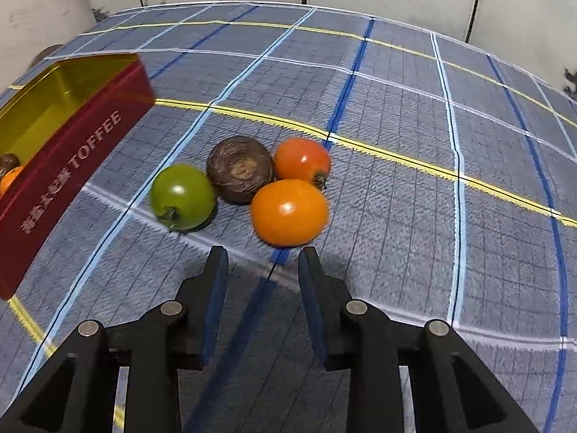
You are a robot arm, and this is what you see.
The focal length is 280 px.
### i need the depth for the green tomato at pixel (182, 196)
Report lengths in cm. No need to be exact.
Roughly 14 centimetres.

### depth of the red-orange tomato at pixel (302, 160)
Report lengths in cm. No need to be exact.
Roughly 15 centimetres.

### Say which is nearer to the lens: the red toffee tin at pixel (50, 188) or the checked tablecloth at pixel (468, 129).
The red toffee tin.

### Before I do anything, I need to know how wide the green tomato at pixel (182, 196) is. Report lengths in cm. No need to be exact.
Roughly 4 centimetres.

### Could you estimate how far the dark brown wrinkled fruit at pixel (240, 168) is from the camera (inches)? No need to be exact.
Roughly 6 inches.

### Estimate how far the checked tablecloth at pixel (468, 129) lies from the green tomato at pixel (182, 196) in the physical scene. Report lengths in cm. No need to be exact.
Roughly 24 centimetres.

